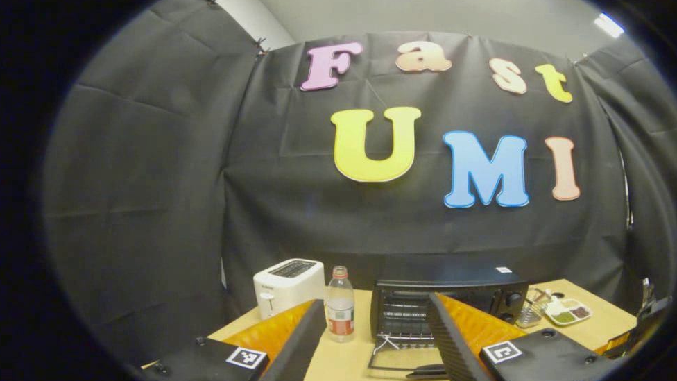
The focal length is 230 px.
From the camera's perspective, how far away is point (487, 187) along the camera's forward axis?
694 mm

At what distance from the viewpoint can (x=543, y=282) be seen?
0.563 meters

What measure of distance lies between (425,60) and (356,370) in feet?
4.201

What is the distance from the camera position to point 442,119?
2.526 ft

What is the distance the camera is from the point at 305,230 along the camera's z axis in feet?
2.820

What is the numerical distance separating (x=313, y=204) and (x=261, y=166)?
310 mm

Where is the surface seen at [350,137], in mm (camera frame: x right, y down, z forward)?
(44, -238, 847)

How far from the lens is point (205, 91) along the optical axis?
804 millimetres

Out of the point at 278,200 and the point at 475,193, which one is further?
the point at 278,200

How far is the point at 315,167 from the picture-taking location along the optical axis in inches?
34.14

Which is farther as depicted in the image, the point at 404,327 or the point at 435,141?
the point at 435,141

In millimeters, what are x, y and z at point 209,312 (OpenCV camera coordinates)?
(-586, 573, 698)

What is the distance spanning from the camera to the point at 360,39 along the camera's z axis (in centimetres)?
92.0

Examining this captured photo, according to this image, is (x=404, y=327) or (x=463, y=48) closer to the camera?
(x=404, y=327)

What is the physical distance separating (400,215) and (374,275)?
11.14 inches

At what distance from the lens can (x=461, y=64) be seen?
75.5 cm

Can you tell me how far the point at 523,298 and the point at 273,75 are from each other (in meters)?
1.406
